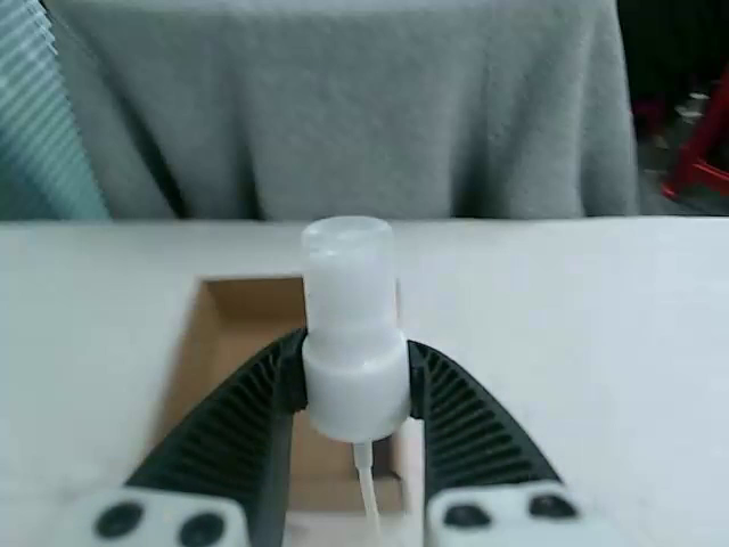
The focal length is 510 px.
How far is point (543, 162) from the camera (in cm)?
49.9
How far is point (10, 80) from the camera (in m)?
0.85
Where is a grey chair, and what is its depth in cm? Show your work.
Pixel: (343, 103)
Edge pixels: (74, 110), (629, 110)
Span in pixels = 629 - 74 = 555 px
Physical span ~ 52.5 cm
Distance from the camera = focal length * physical span / span in pixels = 510 * 52.5 / 555 = 48.2 cm
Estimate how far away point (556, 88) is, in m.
0.46
